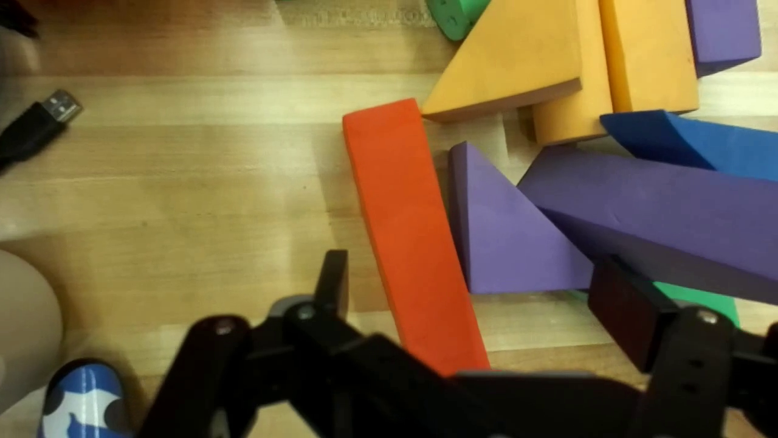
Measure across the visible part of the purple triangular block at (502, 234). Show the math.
Physical size ≈ 4.8 cm
Edge pixels: (464, 274), (532, 204)
Size in pixels = √((532 − 464)² + (274 − 204)²) = 98 px
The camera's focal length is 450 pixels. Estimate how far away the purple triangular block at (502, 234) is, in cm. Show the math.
Depth = focal length × physical size / size in pixels = 450 × 4.8 / 98 = 22.0 cm
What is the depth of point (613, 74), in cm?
22.8
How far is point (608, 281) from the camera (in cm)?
14.7
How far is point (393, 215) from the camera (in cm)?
21.2
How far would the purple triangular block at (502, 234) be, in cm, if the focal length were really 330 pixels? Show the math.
Depth = focal length × physical size / size in pixels = 330 × 4.8 / 98 = 16.2 cm
